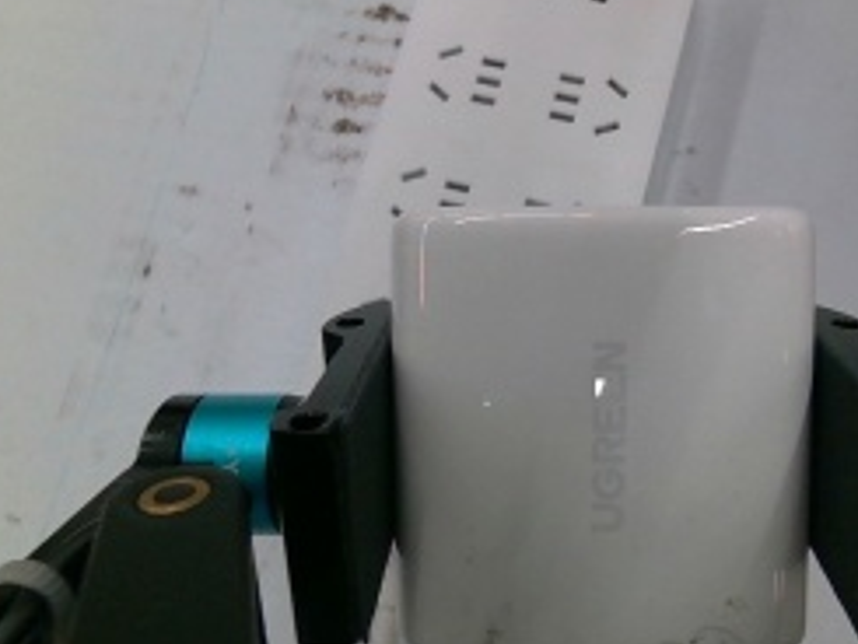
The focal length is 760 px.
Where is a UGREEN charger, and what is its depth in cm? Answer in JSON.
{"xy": [600, 327], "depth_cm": 7.3}
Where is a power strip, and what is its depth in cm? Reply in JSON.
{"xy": [530, 89], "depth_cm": 23.5}
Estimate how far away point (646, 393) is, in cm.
7.3
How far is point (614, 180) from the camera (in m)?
0.229
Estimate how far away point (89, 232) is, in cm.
26.9
